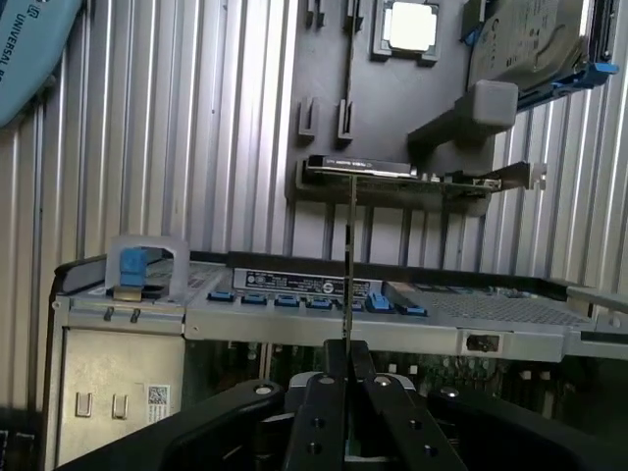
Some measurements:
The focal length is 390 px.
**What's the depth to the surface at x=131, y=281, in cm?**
21.7 cm

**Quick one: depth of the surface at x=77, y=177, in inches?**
14.3 in

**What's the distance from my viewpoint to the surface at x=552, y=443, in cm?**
7.8 cm

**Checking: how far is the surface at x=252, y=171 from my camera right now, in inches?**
14.9 in

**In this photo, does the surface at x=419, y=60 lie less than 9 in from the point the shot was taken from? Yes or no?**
no

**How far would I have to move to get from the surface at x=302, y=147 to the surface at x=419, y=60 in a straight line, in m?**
0.141 m

